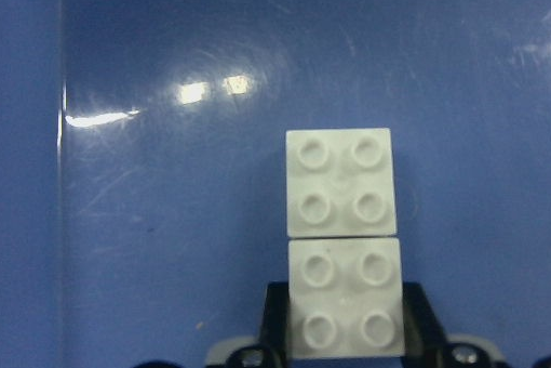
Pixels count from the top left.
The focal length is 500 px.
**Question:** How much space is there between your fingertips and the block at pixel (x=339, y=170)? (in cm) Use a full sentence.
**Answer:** The block at pixel (x=339, y=170) lies roughly 5.0 cm from the fingertips.

